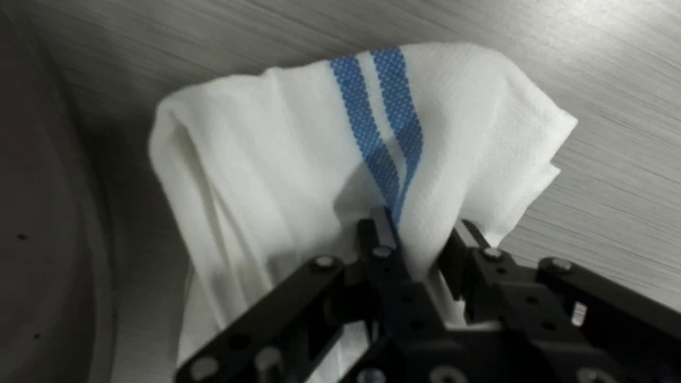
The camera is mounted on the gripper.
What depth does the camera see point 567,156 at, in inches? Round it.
Estimated at 7 inches.
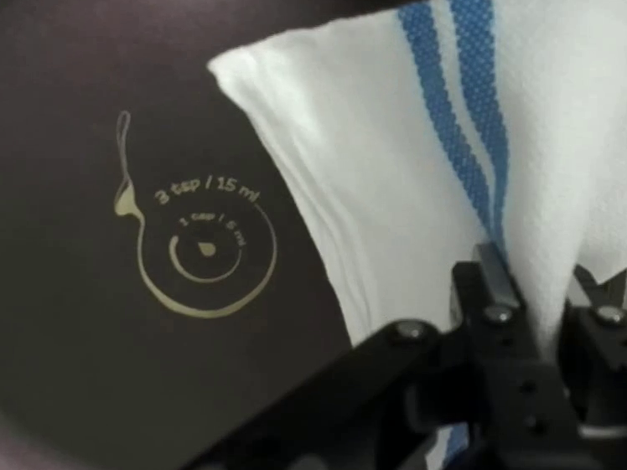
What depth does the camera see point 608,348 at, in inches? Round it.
Estimated at 4 inches.
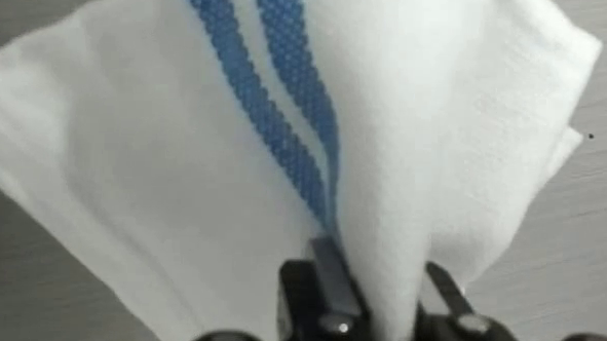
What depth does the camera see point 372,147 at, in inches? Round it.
Estimated at 6 inches.
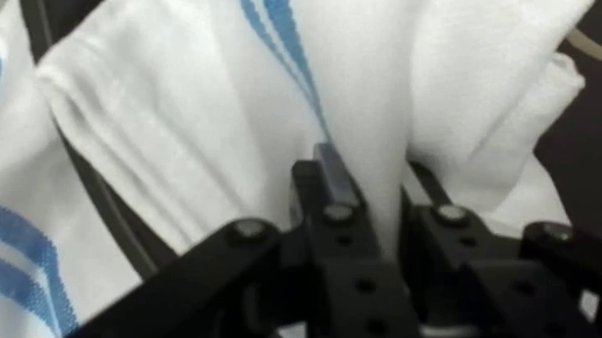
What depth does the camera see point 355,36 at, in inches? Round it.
Estimated at 6 inches.
